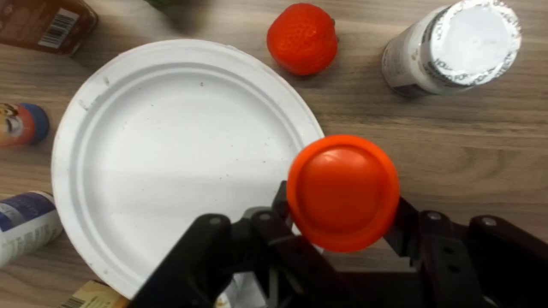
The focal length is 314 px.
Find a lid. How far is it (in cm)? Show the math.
Position in the image: (342, 193)
Edges: (343, 134), (343, 252)
Size in the image = 252 - 134 = 118 px
Actual size ≈ 5.5 cm
Distance = focal length · actual size / size in the image = 314 · 5.5 / 118 = 14.6 cm
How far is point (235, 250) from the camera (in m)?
0.114
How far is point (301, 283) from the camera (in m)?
0.082
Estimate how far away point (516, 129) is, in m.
0.226
